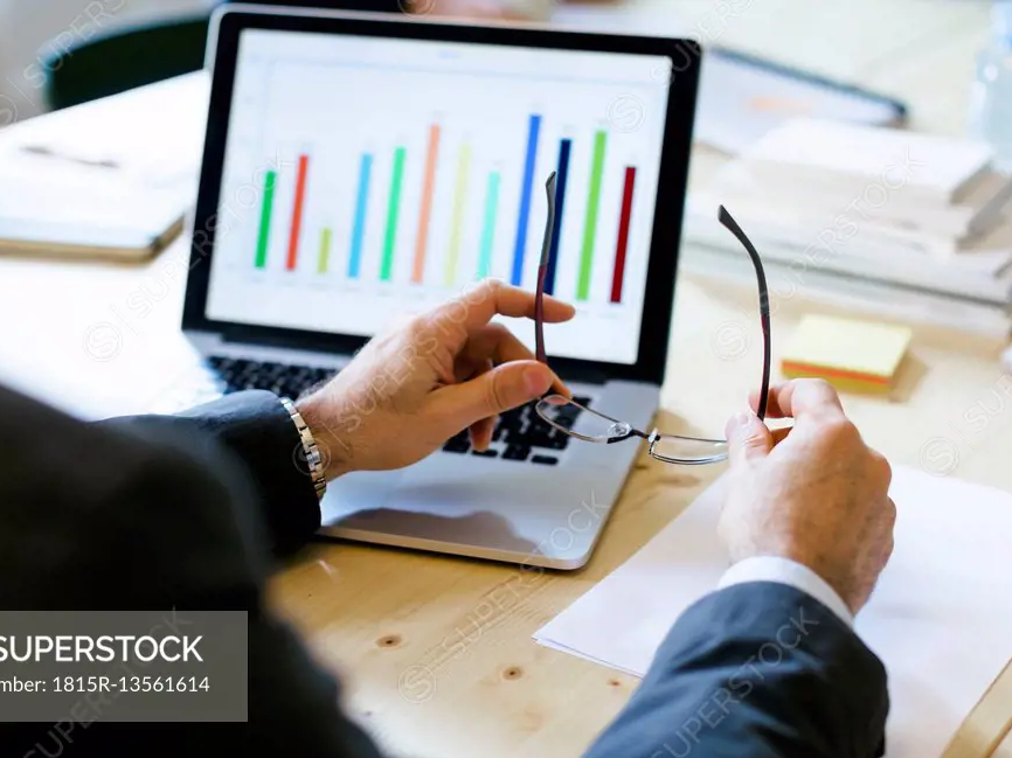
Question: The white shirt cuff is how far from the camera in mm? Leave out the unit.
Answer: 1017

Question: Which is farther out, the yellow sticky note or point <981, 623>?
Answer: yellow sticky note

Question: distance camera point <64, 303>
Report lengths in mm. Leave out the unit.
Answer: 1505

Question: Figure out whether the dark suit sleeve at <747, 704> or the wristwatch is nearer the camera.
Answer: dark suit sleeve

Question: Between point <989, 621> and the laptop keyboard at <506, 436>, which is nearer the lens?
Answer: point <989, 621>

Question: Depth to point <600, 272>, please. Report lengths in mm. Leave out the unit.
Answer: 1343

